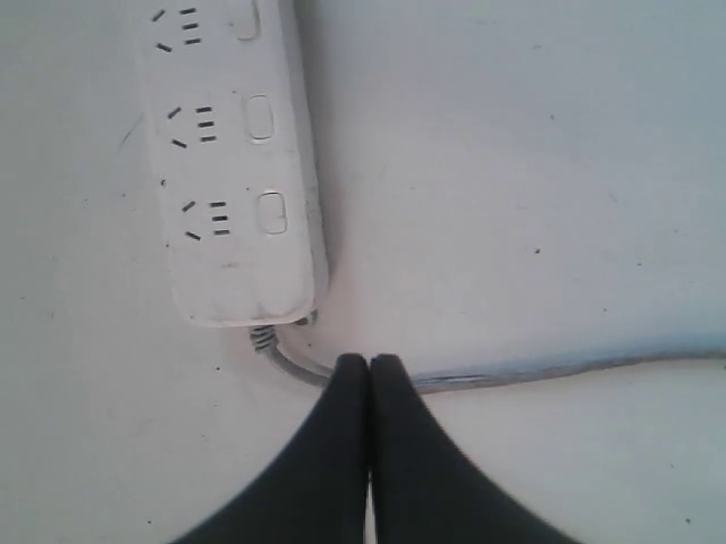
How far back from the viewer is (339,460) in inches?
3.05

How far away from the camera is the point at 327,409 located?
0.092 meters

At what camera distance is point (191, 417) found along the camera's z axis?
0.290 m

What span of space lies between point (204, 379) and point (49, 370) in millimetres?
92

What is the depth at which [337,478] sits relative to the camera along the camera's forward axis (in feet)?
0.239

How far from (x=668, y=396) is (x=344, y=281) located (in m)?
0.145

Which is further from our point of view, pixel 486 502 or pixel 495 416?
pixel 495 416

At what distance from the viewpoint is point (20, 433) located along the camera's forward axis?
316 mm

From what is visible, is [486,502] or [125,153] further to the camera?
[125,153]

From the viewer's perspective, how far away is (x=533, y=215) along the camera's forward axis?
0.240 m

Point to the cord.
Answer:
(289, 360)

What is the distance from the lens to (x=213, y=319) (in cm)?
25.0

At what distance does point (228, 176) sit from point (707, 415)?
22.0 cm

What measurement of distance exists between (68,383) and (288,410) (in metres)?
0.125

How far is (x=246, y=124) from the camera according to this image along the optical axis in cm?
23.9

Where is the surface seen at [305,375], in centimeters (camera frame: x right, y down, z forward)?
(-2.7, 6.3, 27.1)

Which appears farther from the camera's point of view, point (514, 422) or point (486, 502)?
point (514, 422)

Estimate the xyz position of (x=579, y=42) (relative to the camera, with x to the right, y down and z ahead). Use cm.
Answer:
(8.9, -8.3, 23.0)

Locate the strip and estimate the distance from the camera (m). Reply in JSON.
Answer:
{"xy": [233, 170], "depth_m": 0.241}
